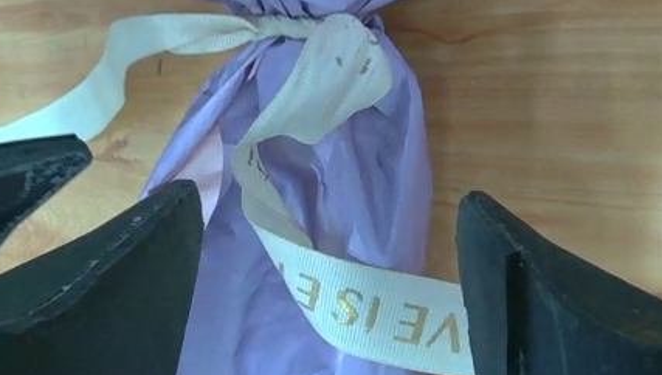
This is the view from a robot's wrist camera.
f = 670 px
Estimate depth: the point at [5, 154].
[1] 8.2 cm [2] 76.5 cm [3] 17.3 cm [4] 36.4 cm
3
what is distance of the point at [493, 75] to the camera
[1] 35.0 cm [2] 22.2 cm
2
For the point at [648, 200] and the point at [441, 254], which is farther from the camera?
[1] the point at [441, 254] [2] the point at [648, 200]
1
Which one's further back, the point at [645, 329] or the point at [393, 196]?
[1] the point at [393, 196] [2] the point at [645, 329]
1
In this picture, how far from the camera is the point at [320, 350]?
[1] 13.8 cm [2] 19.3 cm [3] 27.1 cm [4] 38.1 cm
2
Say how far the point at [645, 329] is from the point at [648, 200].
[1] 15.2 cm [2] 8.7 cm
1
Distance from the point at [320, 350] to the point at [441, 254]?
[1] 6.7 cm [2] 3.3 cm
1
